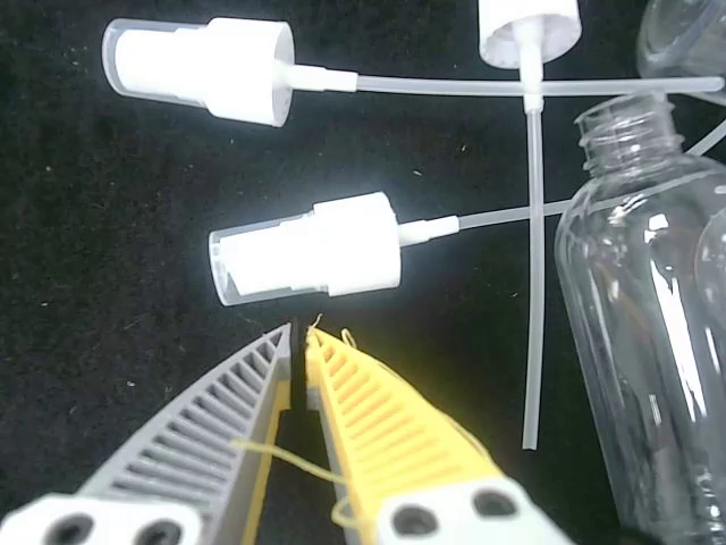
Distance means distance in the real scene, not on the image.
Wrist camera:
Between the point at (x=442, y=143) and the point at (x=579, y=446), the distance is 0.084 m.
Measured in 3D, the distance from the point at (x=163, y=221) to the point at (x=509, y=367) is 0.095 m.
The point at (x=509, y=367) appears at a camera distance of 0.131 m.
Straight-line distance, the point at (x=202, y=191) to the point at (x=242, y=204): 0.011 m.
